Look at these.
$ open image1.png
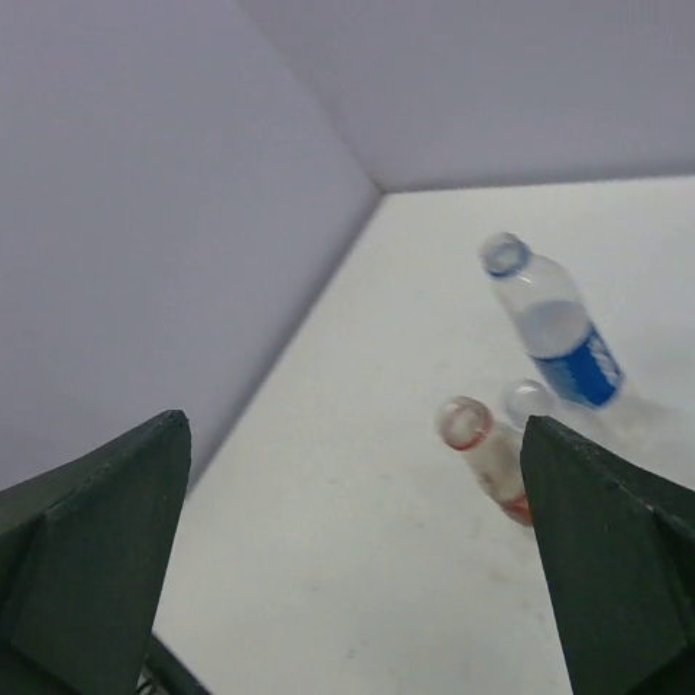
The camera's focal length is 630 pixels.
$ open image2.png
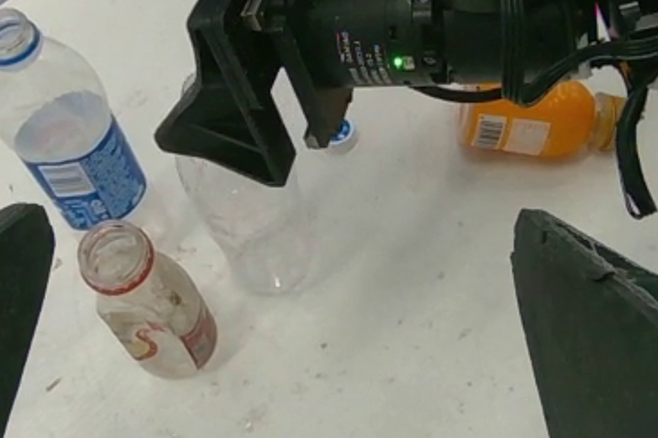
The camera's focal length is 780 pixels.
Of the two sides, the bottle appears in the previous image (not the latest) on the right.
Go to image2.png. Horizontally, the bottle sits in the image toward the left.
